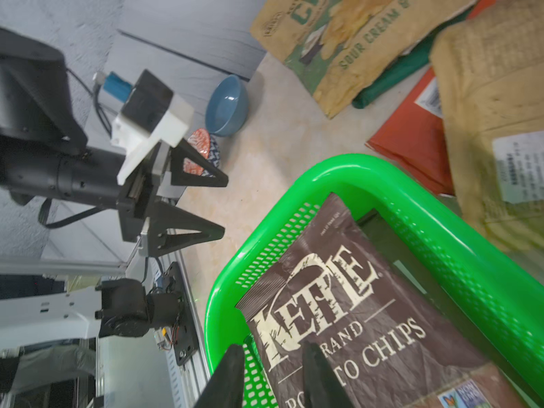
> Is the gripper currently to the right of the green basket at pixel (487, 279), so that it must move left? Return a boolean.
False
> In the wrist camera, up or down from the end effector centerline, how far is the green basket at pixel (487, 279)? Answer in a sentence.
Measured in the wrist cam image, the green basket at pixel (487, 279)'s vertical distance from the end effector's aim line is 0.2 centimetres up.
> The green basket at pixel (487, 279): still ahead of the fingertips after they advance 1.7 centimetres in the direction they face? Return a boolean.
True
